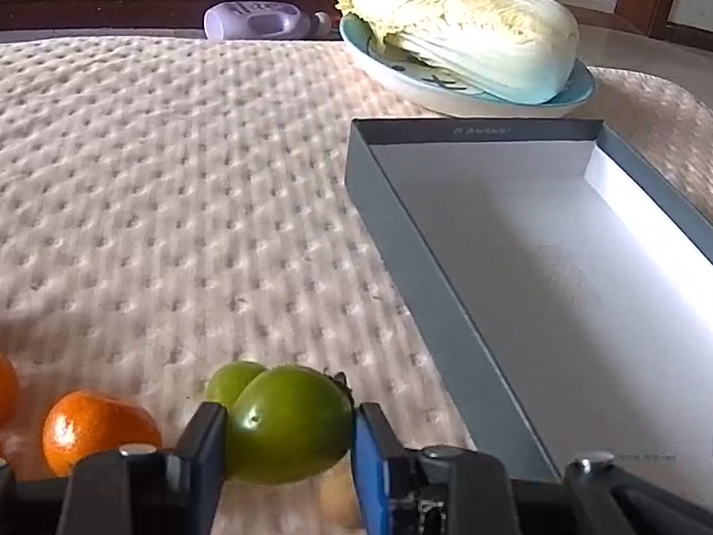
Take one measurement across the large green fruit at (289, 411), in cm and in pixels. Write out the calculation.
Actual size ≈ 2.6 cm
Endpoints: (289, 364), (289, 483)
Size in the image = 483 − 364 = 119 px
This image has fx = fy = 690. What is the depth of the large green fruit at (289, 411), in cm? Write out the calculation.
Depth = focal length × actual size ÷ size in the image = 690 × 2.6 ÷ 119 = 15.1 cm
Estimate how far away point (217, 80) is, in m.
0.477
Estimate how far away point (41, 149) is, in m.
0.389
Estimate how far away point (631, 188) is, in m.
0.380
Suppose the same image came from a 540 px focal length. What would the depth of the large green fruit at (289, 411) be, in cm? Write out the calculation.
Depth = focal length × actual size ÷ size in the image = 540 × 2.6 ÷ 119 = 11.8 cm
